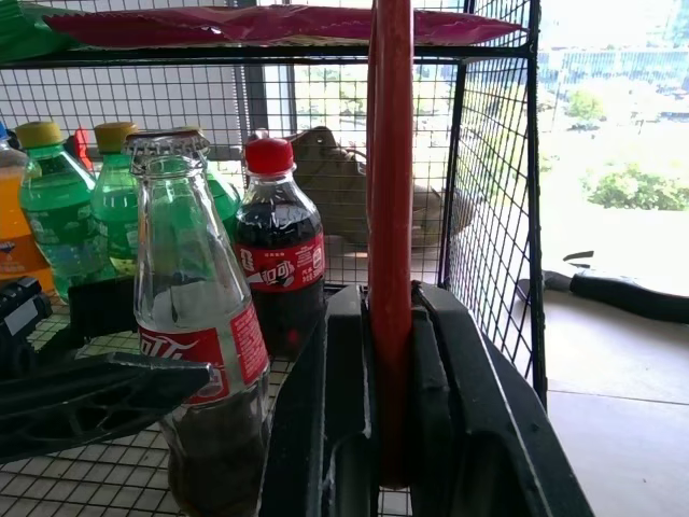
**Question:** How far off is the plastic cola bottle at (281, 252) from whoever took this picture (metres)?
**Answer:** 0.278 m

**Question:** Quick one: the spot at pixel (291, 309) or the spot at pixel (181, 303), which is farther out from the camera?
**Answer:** the spot at pixel (291, 309)

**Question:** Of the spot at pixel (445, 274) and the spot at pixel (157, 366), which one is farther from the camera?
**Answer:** the spot at pixel (445, 274)

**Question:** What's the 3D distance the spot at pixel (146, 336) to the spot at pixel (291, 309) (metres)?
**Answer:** 0.118 m

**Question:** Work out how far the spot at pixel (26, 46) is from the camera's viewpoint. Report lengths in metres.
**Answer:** 0.161 m

